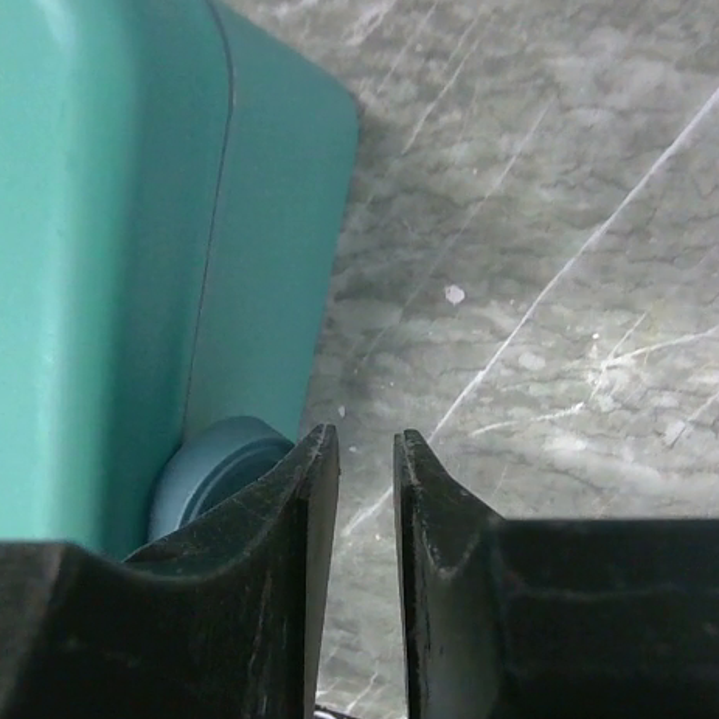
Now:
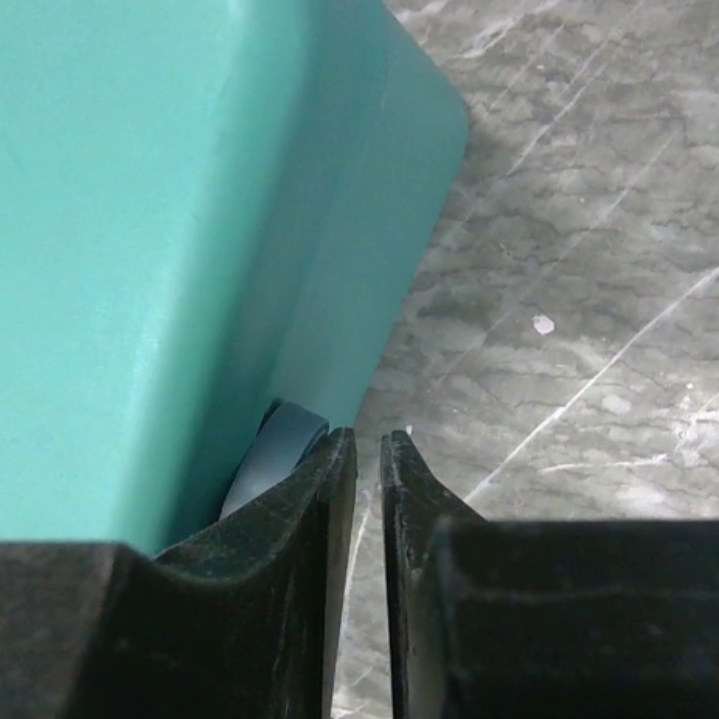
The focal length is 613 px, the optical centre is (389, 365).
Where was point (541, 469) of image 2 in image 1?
[470, 432]
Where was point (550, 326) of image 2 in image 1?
[461, 295]
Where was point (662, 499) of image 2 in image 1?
[584, 445]
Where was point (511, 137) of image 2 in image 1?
[400, 118]
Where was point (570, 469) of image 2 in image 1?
[498, 429]
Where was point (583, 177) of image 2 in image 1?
[472, 149]
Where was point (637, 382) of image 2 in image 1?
[548, 338]
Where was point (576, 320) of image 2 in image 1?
[484, 286]
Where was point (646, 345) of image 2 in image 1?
[551, 302]
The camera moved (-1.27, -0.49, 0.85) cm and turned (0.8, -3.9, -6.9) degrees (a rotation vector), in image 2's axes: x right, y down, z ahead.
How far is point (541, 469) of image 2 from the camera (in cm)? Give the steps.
Match in image 1: (470, 432)
Lens distortion: small
Corrected for the turn = (470, 432) rotated by (-0.8, 3.9, 6.9) degrees = (504, 453)
Parallax in x = 504 - 541 = -37 px
Pixels from centre = 504 - 389 = 115 px
Depth = (focal length * move right - pixels from centre * move ahead) / parallax = (613 * (-1.27) - 115 * 0.85) / (-37) = (-778.51 - 97.75) / (-37) = -876.26 / (-37) = 23.7 cm
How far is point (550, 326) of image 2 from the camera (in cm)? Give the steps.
Match in image 1: (461, 295)
Lens distortion: small
Corrected for the turn = (461, 295) rotated by (-0.8, 3.9, 6.9) degrees = (511, 315)
Parallax in x = 511 - 550 = -39 px
Pixels from centre = 511 - 389 = 122 px
Depth = (focal length * move right - pixels from centre * move ahead) / parallax = (613 * (-1.27) - 122 * 0.85) / (-39) = (-778.51 - 103.7) / (-39) = -882.21 / (-39) = 22.6 cm
